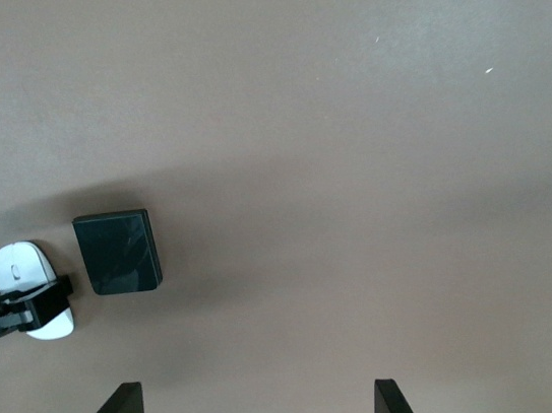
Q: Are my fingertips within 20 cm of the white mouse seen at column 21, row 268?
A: No.
